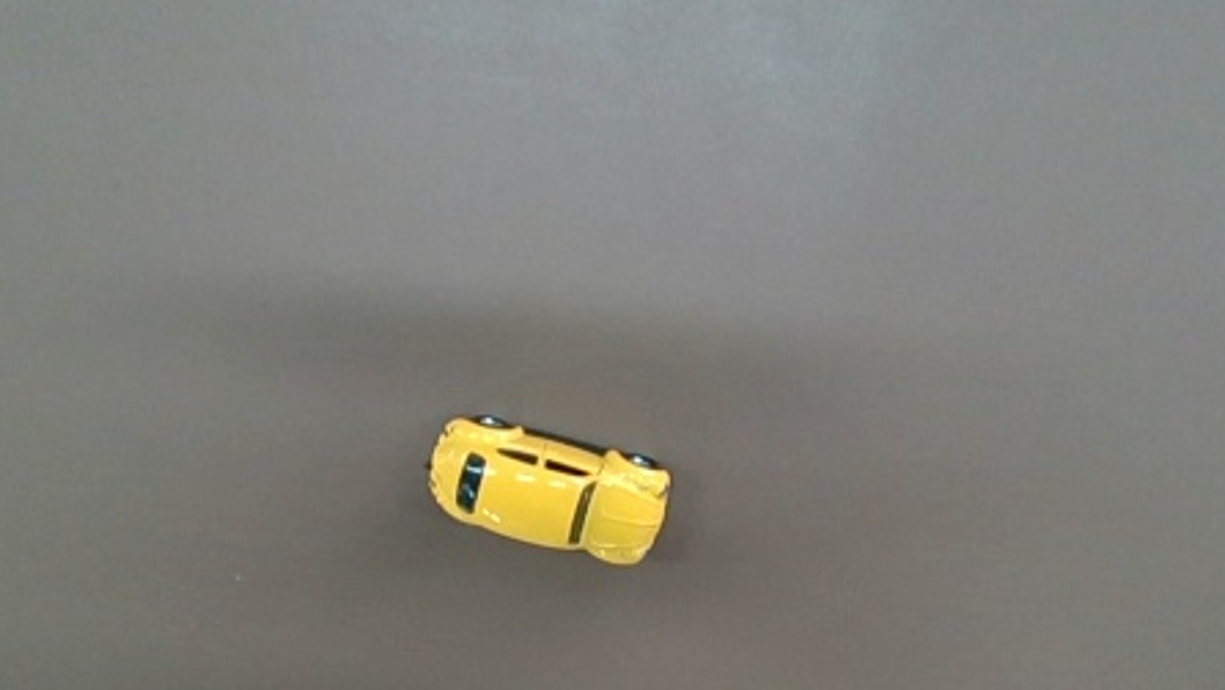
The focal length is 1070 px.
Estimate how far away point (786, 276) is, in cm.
46.7
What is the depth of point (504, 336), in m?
0.478
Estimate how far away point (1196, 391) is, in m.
0.471
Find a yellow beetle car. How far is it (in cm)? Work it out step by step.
Location: (528, 485)
Edges: (433, 459), (662, 519)
Apparent size = √((662 − 433)² + (519 − 459)²) = 237 px
Real size ≈ 10.4 cm
Distance from the camera = focal length × real size ÷ apparent size = 1070 × 10.4 ÷ 237 = 47.0 cm
